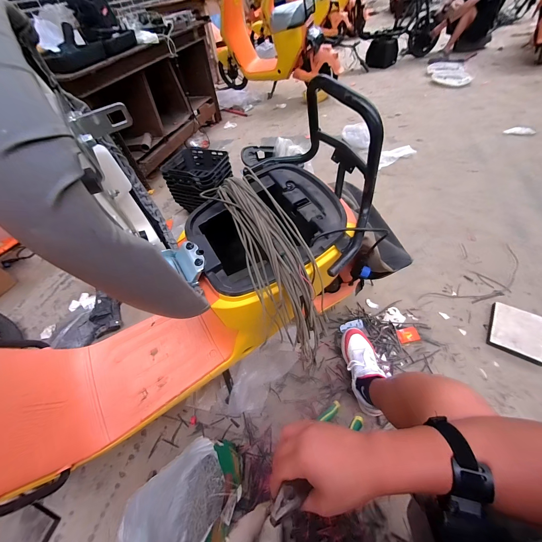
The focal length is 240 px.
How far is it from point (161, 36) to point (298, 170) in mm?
1784

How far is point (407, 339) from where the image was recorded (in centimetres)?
90.1

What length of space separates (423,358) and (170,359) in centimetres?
84.7

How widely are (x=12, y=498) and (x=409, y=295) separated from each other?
1250 millimetres

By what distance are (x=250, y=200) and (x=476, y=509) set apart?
20.30 inches

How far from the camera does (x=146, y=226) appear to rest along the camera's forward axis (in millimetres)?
424

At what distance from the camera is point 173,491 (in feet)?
2.152

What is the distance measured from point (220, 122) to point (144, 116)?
1.016 m

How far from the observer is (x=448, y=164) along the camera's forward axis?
5.194ft

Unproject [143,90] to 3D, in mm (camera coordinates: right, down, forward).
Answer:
(-837, -1186, 1567)

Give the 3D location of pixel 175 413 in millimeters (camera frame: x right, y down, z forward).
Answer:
(-335, 497, 833)

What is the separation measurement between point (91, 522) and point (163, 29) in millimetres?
2506

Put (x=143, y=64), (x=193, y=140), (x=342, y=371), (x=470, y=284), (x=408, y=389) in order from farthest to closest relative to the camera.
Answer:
(x=193, y=140) > (x=143, y=64) > (x=470, y=284) > (x=342, y=371) > (x=408, y=389)

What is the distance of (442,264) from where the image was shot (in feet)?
3.575

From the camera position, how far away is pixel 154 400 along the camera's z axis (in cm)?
64.4

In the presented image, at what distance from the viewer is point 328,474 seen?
26.7 cm

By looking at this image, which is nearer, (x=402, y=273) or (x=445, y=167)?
(x=402, y=273)

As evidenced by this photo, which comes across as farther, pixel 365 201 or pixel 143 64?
pixel 143 64

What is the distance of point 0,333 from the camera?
3.420 ft

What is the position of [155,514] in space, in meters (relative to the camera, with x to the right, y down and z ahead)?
(-0.277, 0.586, 0.573)

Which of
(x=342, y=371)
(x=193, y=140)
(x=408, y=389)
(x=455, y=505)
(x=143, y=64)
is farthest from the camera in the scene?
(x=193, y=140)

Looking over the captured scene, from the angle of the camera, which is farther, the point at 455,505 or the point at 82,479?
the point at 82,479

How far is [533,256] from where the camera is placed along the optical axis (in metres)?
1.062
